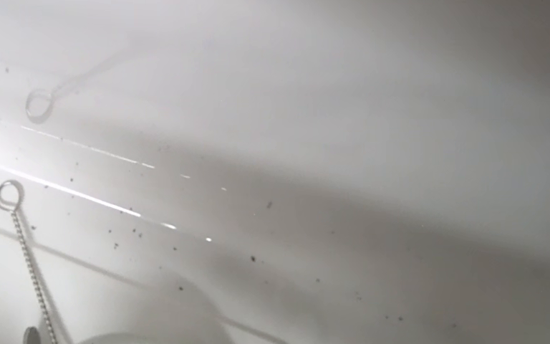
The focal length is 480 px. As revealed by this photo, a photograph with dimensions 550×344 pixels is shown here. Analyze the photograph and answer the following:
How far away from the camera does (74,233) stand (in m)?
0.146

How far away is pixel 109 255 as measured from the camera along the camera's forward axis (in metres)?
0.147

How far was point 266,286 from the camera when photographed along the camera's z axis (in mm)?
152

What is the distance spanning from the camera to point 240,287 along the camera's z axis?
0.495ft

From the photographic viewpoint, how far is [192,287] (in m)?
0.149

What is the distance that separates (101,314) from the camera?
14.4 cm

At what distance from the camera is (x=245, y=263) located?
5.98 inches

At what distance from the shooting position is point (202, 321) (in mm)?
148

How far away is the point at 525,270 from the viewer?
0.163 m
